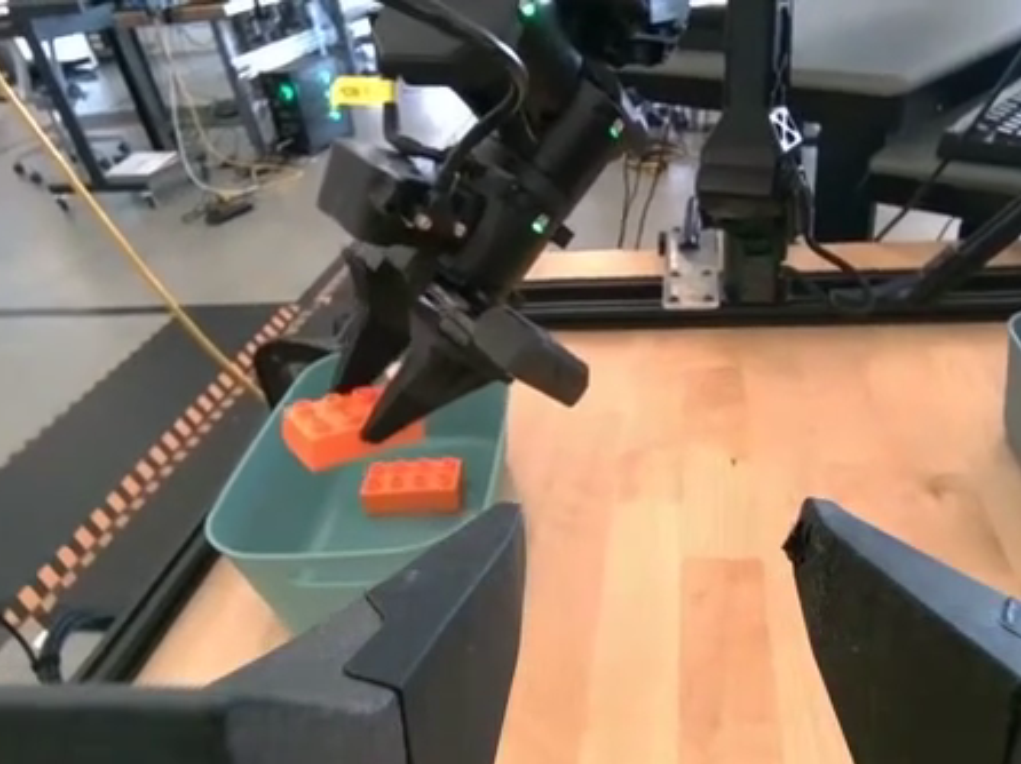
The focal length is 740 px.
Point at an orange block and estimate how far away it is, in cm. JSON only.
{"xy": [410, 488], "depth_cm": 49.1}
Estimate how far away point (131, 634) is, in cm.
41.2
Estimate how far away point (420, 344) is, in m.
0.36
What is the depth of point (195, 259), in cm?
333.9
